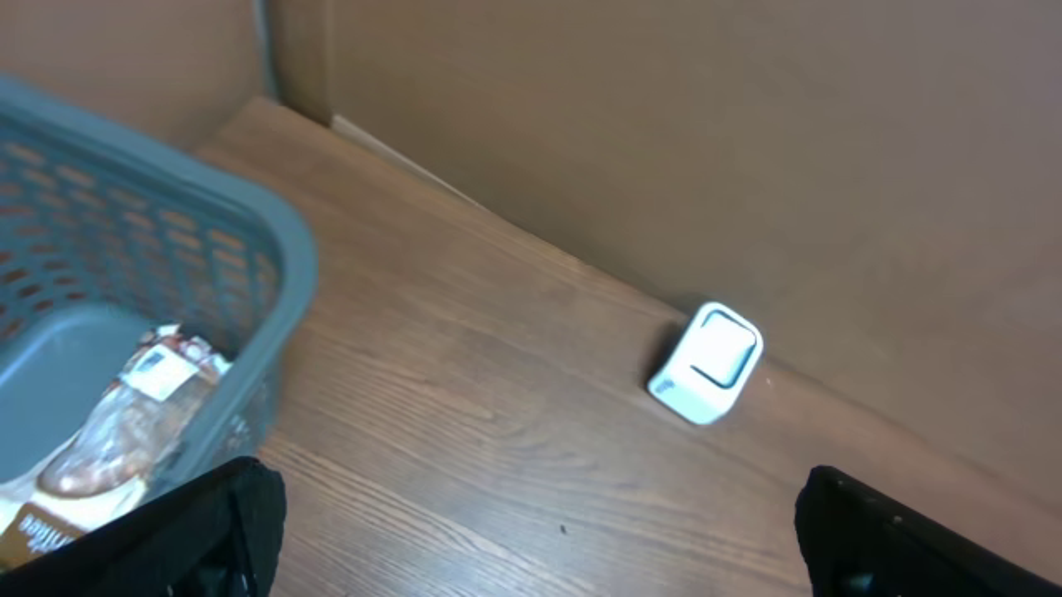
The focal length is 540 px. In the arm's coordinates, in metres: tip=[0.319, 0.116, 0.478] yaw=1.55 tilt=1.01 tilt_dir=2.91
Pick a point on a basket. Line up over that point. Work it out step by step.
Basket: pixel (150, 242)
Where the gripper would land: (367, 585)
Offset right in the picture: about -0.201 m
Offset up in the picture: about 0.215 m
Picture right, in the arm's axes = (cos(yaw), sin(yaw)) = (cos(1.55), sin(1.55)) = (0.021, 1.000)
Picture up, in the arm's axes = (-sin(yaw), cos(yaw)) = (-1.000, 0.021)
Move = offset right * picture right + offset up * picture up = -0.201 * (0.021, 1.000) + 0.215 * (-1.000, 0.021) = (-0.219, -0.196) m
New position = tip + move = (0.319, 0.116) + (-0.219, -0.196) = (0.100, -0.080) m
Length of the move = sqrt((-0.219)^2 + (-0.196)^2) = 0.294 m
Lined up already (within 0.02 m)? 0.294 >= 0.02, so no
